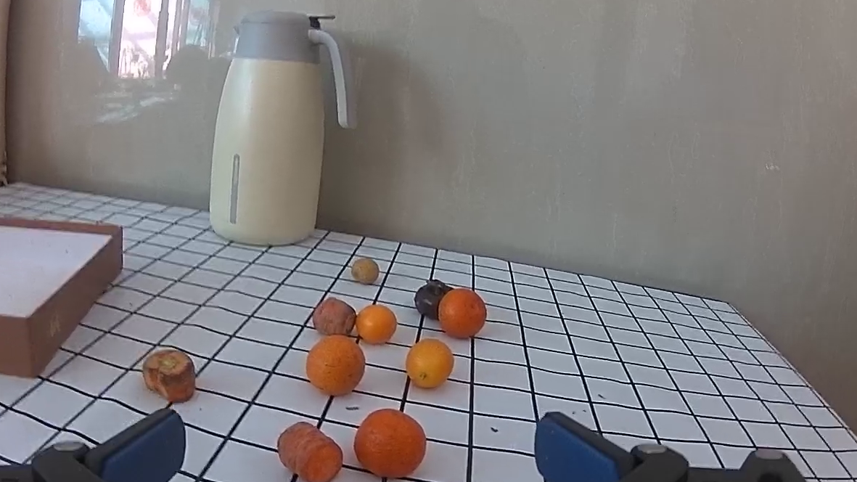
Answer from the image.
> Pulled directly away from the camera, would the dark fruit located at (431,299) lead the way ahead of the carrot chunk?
yes
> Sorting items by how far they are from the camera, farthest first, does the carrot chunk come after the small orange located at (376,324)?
yes
